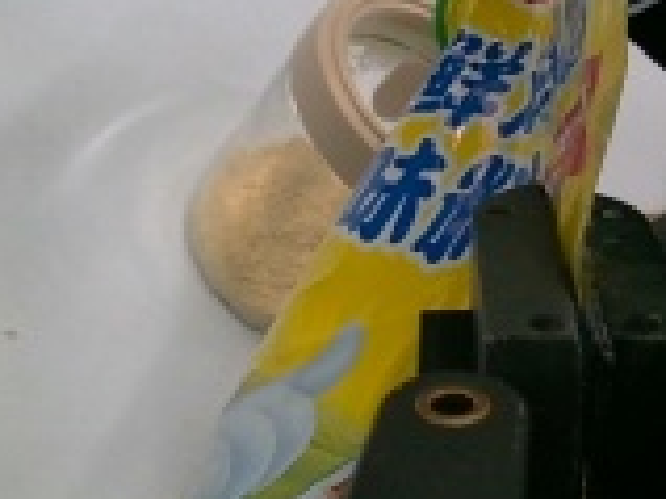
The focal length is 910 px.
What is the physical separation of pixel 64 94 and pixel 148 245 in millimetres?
60

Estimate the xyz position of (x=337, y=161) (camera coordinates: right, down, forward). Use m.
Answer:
(0.002, -0.024, 0.247)

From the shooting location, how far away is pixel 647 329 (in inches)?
3.13

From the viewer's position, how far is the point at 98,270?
0.291 m

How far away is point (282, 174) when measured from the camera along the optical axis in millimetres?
266

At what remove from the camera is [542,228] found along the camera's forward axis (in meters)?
0.102

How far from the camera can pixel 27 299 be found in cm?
27.6

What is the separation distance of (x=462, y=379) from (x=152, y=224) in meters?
0.243

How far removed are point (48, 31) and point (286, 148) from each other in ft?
0.380

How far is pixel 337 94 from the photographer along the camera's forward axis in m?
0.244

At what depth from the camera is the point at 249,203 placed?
0.937 ft

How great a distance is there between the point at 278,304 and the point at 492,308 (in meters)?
0.215

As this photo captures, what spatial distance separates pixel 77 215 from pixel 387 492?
24.9cm

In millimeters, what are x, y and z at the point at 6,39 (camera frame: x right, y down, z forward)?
(-106, -69, 317)

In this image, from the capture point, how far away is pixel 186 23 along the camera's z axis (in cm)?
36.2

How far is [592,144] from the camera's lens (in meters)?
0.095

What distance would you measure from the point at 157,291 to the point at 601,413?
0.231 meters

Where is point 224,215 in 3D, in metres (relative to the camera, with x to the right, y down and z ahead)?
(-0.034, -0.011, 0.299)
